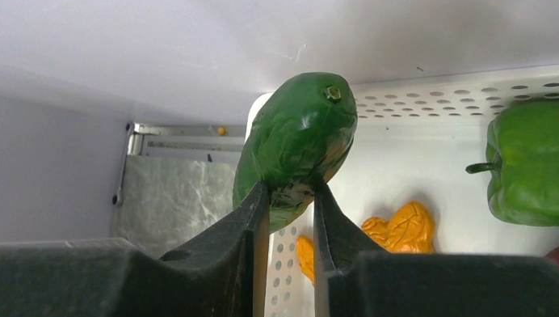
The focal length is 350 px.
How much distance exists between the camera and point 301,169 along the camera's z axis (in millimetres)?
120

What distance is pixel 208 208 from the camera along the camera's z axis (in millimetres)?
444

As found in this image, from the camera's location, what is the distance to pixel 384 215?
0.958 ft

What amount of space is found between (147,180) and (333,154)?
0.48m

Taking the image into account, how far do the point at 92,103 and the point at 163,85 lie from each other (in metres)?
0.19

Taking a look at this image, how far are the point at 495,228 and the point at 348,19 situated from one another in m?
0.19

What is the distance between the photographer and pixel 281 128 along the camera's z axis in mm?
114

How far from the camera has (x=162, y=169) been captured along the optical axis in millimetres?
519

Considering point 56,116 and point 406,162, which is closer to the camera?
point 406,162

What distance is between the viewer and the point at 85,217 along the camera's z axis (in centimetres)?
56.3

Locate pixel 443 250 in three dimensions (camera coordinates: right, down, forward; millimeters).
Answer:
(124, 69, 257)

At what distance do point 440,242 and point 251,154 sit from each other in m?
0.20

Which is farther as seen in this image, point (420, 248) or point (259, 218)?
point (420, 248)

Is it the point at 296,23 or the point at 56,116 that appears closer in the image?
the point at 296,23

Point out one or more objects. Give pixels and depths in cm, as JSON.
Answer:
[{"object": "basket", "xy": [483, 95], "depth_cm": 19.4}, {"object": "glossy dark green vegetable", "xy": [301, 132], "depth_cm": 11.0}]

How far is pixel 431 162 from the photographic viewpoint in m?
0.27

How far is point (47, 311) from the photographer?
1.25 inches

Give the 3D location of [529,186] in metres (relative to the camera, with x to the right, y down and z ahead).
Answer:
(0.132, 0.015, 0.174)
